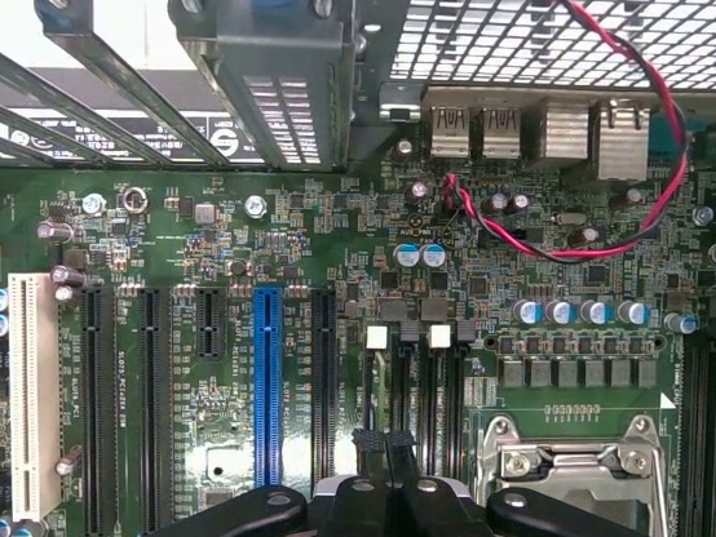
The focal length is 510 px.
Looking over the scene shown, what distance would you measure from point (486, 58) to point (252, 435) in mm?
149

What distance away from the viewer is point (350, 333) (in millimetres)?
189

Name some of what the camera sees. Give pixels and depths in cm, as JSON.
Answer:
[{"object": "processor socket", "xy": [571, 469], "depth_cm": 18.7}]

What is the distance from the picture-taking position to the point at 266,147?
0.505 feet

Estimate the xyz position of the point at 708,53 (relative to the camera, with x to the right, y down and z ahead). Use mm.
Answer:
(91, -56, 131)

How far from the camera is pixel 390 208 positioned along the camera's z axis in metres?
0.19

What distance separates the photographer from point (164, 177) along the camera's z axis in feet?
0.61

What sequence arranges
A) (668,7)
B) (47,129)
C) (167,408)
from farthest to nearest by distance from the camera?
(167,408) → (47,129) → (668,7)

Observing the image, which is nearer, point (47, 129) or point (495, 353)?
point (47, 129)

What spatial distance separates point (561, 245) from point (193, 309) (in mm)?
140

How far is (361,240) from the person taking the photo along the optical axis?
0.19 metres

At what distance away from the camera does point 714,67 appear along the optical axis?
0.460 feet

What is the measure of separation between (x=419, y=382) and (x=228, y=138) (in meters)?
0.12

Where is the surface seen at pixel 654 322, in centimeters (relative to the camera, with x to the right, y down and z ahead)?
(11.5, 2.1, 19.4)

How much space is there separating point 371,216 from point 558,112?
0.07 m

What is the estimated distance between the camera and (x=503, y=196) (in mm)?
180

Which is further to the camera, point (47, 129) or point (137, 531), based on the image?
point (137, 531)

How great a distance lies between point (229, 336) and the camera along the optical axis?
0.618ft
